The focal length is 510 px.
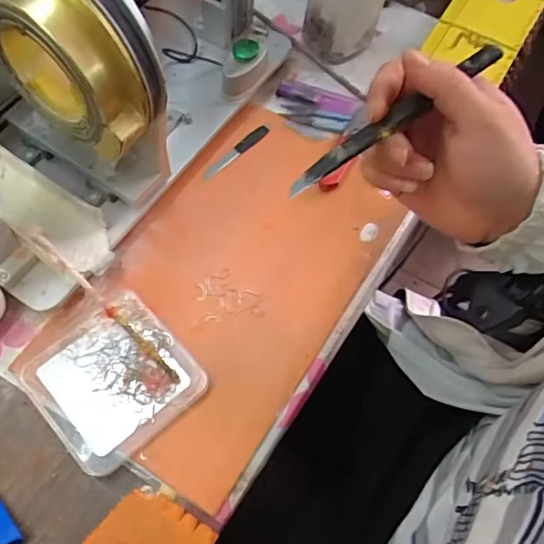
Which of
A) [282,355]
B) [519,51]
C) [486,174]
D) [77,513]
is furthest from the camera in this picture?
[519,51]

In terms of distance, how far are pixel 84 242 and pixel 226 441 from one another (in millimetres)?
190

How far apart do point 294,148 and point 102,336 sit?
0.795ft

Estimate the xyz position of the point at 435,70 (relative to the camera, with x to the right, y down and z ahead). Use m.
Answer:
(0.085, -0.104, 0.282)

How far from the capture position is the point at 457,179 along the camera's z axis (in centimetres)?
30.7

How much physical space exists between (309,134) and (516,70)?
20.8 centimetres

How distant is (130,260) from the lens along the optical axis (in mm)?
416

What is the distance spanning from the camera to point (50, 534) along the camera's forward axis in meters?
0.32

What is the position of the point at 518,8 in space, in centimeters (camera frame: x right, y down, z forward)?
(24.5, -26.2, 55.2)

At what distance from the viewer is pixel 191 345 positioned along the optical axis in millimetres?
384

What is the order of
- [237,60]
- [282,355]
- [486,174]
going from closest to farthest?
[486,174], [282,355], [237,60]

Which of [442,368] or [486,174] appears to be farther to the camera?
[442,368]

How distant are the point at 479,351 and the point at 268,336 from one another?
171 mm

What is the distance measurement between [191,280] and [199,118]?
15.0cm

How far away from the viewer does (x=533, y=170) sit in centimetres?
29.7

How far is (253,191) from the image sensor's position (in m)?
0.46

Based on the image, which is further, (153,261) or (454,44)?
(454,44)

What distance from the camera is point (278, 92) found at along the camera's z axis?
19.82 inches

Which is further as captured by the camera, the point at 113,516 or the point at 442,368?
the point at 442,368

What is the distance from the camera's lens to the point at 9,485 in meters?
0.34

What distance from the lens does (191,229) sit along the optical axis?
43.6 centimetres

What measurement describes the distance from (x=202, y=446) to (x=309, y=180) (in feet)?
0.64

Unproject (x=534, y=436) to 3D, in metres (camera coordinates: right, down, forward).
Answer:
(0.139, 0.088, 0.273)
